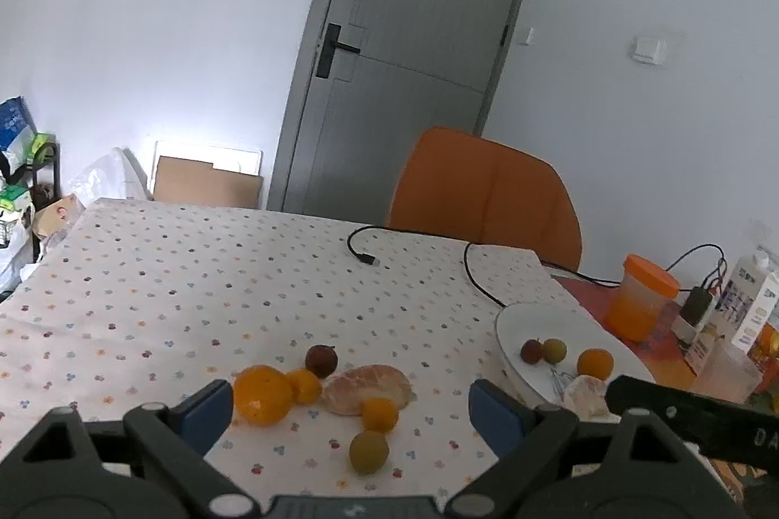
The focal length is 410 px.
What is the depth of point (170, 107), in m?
1.47
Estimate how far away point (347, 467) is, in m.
0.25
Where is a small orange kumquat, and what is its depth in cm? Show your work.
Position in the image: (380, 414)
Edges: (362, 414), (398, 417)
Size in the image = sqrt((398 - 362)^2 + (417 - 414)^2) = 36 px
True size: about 2.5 cm
Distance = focal length * true size / size in the image = 410 * 2.5 / 36 = 28.5 cm
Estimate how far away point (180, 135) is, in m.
1.55
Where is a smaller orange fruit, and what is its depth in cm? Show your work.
Position in the image: (303, 386)
Edges: (300, 368), (310, 403)
Size in the image = sqrt((310 - 300)^2 + (403 - 368)^2) = 36 px
True size: about 2.6 cm
Distance = focal length * true size / size in the image = 410 * 2.6 / 36 = 29.6 cm
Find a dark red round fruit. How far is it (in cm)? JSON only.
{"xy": [321, 360], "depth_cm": 31.1}
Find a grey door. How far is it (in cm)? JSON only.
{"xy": [413, 55], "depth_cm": 154.7}
